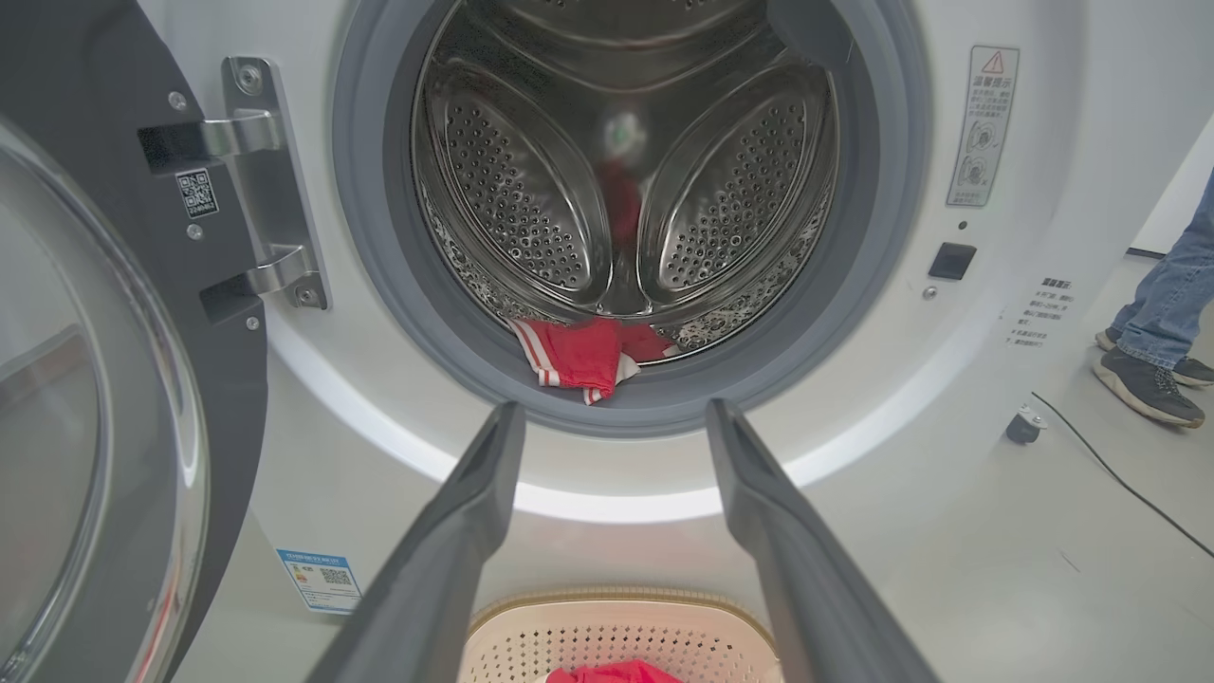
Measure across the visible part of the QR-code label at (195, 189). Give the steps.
Real span ≈ 1.9 cm
Endpoints: (190, 171), (203, 214)
Span in the image = √((203 - 190)² + (214 - 171)²) = 45 px
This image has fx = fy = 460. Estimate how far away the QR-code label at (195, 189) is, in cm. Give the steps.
Depth = focal length · real span / span in the image = 460 · 1.9 / 45 = 19.4 cm
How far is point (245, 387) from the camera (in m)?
0.237
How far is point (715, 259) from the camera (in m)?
0.589
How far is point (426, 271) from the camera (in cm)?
27.9
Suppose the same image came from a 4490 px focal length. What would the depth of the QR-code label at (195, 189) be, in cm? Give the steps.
Depth = focal length · real span / span in the image = 4490 · 1.9 / 45 = 189.6 cm
